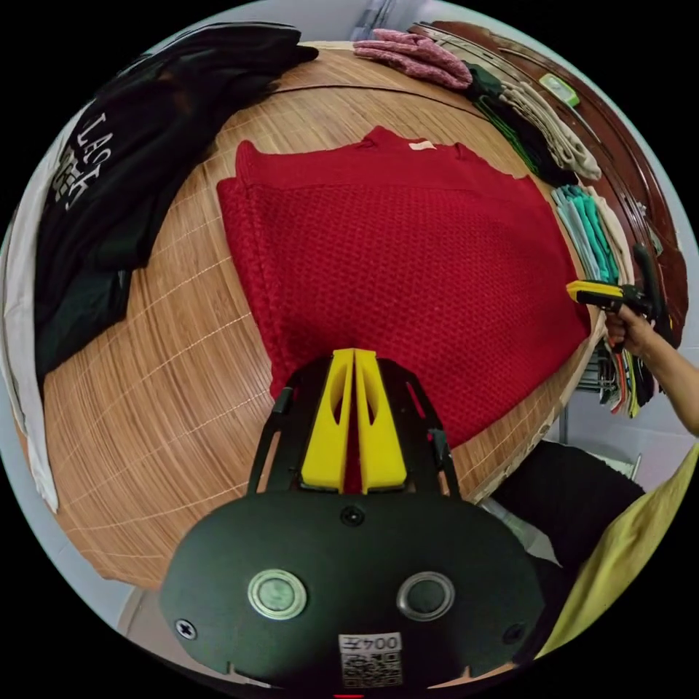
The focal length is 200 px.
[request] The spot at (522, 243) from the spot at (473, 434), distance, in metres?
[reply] 0.326 m
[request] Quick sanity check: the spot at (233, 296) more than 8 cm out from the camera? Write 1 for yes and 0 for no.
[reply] 1
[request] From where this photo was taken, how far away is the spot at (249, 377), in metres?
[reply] 0.202 m
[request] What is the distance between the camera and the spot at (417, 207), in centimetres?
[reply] 20.6 cm
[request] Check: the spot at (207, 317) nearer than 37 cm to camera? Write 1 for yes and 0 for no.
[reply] 1
